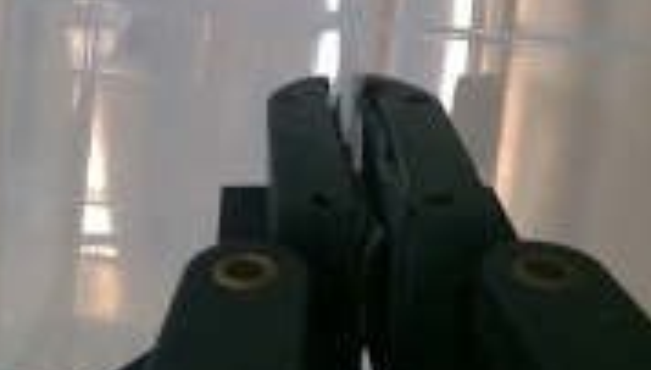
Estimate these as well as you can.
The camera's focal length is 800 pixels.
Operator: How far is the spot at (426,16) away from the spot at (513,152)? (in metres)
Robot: About 0.056 m, straight-line.
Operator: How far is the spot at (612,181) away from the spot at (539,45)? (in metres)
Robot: About 0.051 m, straight-line.
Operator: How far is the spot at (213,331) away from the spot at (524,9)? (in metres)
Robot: About 0.228 m, straight-line.
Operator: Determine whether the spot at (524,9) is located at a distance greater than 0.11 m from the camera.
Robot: Yes
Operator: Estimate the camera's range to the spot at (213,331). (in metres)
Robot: I'd say 0.068 m.
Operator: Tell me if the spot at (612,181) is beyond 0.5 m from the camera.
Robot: No
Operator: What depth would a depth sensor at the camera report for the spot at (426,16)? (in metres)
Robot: The depth is 0.274 m.
